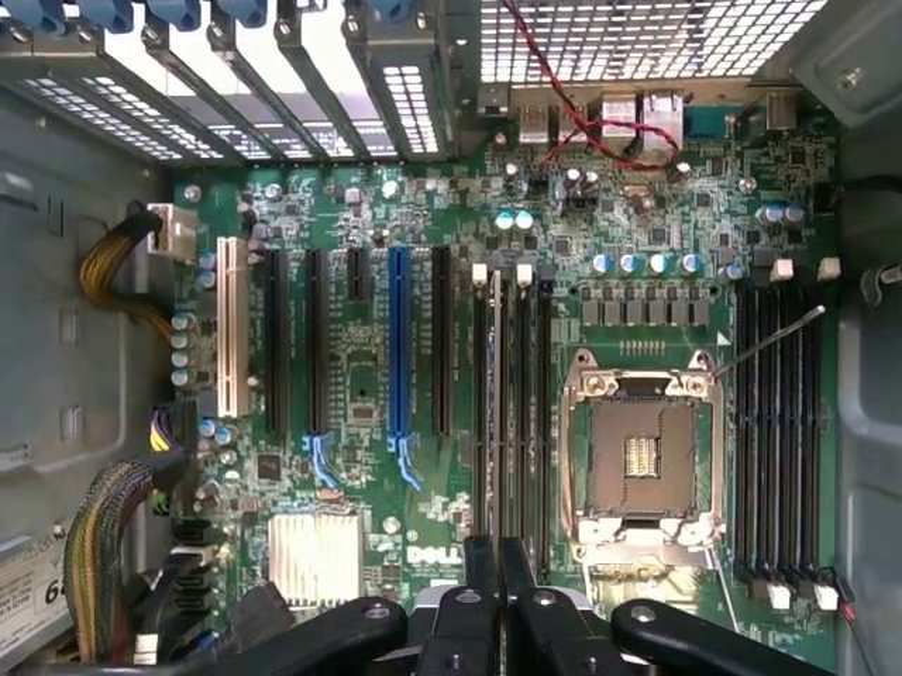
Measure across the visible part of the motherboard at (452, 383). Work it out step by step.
Physical span ~ 31.9 cm
Edges: (172, 381), (834, 387)
Span in pixels = sqrt((834 - 172)**2 + (387 - 381)**2) = 662 px
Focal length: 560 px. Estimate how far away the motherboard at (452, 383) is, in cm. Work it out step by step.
Distance = focal length * physical span / span in pixels = 560 * 31.9 / 662 = 27.0 cm
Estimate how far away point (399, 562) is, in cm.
27.5
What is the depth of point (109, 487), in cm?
20.1
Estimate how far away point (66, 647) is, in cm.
22.1
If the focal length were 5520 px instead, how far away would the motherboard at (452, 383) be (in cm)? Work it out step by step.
Distance = focal length * physical span / span in pixels = 5520 * 31.9 / 662 = 266.0 cm
